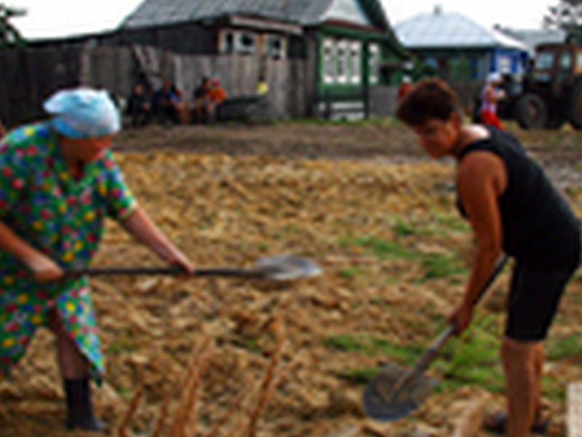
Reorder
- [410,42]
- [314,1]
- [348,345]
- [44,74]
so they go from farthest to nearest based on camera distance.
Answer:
[410,42] > [314,1] > [44,74] > [348,345]

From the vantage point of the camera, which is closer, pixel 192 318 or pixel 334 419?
pixel 334 419

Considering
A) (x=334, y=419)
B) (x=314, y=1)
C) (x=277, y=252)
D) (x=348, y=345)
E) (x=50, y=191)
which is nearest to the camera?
(x=50, y=191)

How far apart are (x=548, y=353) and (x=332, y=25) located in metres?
23.3

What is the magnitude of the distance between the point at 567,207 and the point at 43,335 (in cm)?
277

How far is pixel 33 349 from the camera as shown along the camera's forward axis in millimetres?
4063

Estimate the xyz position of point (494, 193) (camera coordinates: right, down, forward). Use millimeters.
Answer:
(666, -81, 2587)

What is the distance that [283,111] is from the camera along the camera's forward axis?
76.3 ft

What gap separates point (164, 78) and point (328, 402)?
16.7 m

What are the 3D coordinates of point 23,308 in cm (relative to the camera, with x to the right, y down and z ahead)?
(-97, 33, 295)

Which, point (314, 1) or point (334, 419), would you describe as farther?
point (314, 1)

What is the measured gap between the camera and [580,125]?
718 inches

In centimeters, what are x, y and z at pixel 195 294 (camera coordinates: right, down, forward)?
(-61, 48, 507)

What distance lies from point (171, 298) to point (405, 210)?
140 inches

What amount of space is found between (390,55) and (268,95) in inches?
453

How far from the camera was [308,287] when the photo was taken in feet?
16.9

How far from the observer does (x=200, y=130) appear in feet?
56.2

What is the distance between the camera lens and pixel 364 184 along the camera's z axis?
9.34m

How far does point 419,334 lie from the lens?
4423 mm

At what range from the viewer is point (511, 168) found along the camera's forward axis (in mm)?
2640

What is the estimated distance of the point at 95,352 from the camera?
10.1ft

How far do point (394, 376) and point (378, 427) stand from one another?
0.28 m

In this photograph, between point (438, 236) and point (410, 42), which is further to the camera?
point (410, 42)
